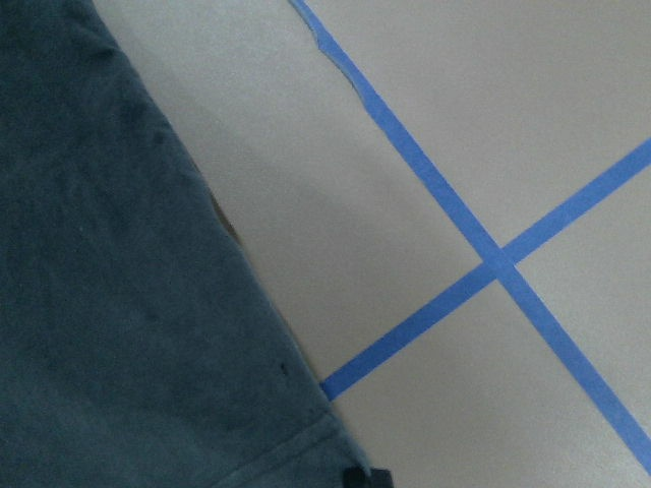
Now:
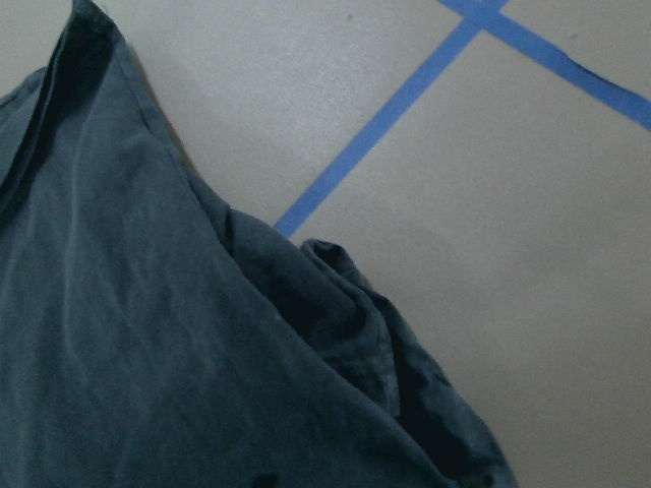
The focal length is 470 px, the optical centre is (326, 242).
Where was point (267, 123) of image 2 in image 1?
out of view
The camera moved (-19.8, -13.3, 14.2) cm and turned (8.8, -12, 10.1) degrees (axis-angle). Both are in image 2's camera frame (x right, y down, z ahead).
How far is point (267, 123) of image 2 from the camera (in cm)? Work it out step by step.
In image 1: out of view, so can't triangulate
Depth by eye: about 23.1 cm
